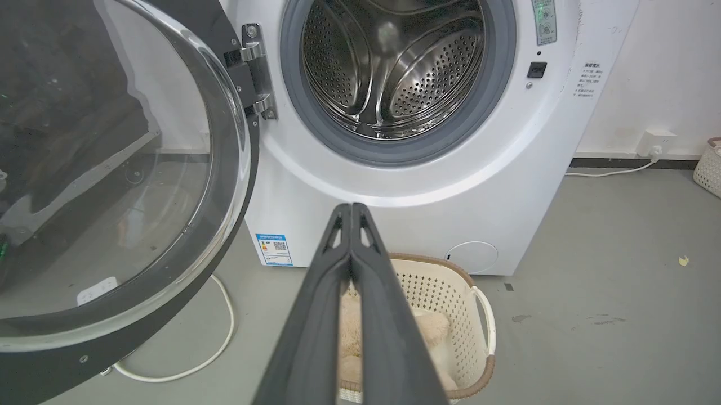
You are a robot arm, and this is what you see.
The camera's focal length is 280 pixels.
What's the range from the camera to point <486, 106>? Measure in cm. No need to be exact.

42

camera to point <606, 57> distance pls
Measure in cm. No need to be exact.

35

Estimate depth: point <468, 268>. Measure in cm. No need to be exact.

63

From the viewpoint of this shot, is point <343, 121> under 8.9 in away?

No.

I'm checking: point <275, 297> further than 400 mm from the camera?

Yes.

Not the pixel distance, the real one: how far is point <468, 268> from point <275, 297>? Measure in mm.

457

